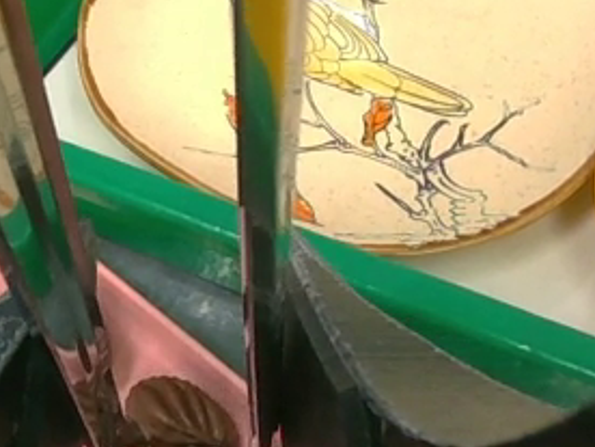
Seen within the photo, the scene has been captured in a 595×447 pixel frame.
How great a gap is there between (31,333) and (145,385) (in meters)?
0.165

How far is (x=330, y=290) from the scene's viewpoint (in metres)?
0.116

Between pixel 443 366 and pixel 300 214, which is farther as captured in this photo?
pixel 300 214

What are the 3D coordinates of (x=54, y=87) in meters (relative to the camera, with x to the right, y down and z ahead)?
(-0.091, -0.051, 0.305)

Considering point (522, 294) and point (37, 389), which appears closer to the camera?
point (37, 389)

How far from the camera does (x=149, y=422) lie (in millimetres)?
250

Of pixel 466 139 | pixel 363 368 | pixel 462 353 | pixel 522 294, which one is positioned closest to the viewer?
pixel 363 368

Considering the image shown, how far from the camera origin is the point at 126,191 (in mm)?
234

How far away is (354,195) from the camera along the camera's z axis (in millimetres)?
280

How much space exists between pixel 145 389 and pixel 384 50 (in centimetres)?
15.0

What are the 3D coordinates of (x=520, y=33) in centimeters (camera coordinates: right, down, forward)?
(8.2, -7.1, 31.8)

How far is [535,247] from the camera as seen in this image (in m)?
0.270

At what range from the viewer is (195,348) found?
267 mm

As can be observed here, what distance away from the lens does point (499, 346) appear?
8.46 inches

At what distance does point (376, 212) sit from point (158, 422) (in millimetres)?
93

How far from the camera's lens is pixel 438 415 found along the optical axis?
0.075 meters

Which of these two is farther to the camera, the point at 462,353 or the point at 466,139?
the point at 466,139

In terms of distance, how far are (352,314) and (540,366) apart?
0.122 metres

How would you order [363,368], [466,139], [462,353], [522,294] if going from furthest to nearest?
[466,139] → [522,294] → [462,353] → [363,368]

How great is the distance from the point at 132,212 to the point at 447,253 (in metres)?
0.095

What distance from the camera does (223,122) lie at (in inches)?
11.64

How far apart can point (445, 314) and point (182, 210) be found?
0.074 m

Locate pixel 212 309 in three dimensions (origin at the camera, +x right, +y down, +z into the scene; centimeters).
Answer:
(-2.8, 2.8, 28.2)
